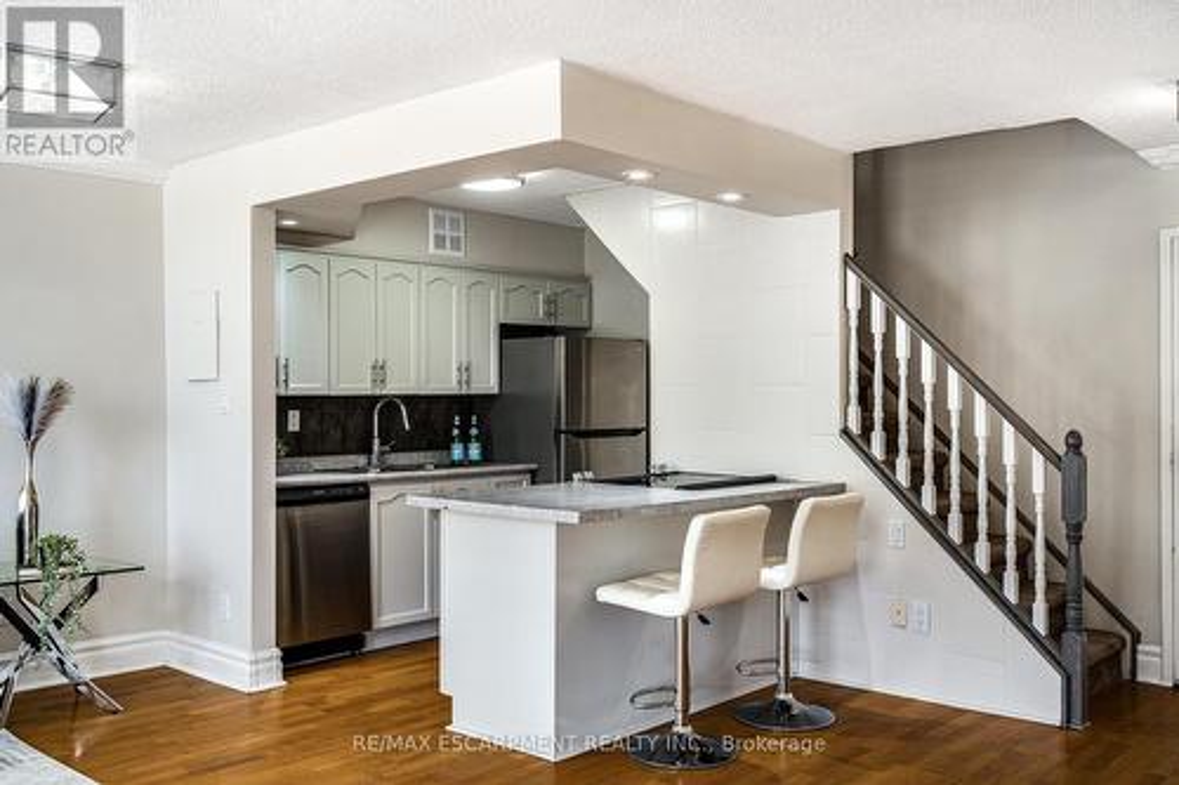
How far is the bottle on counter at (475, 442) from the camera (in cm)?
662.5
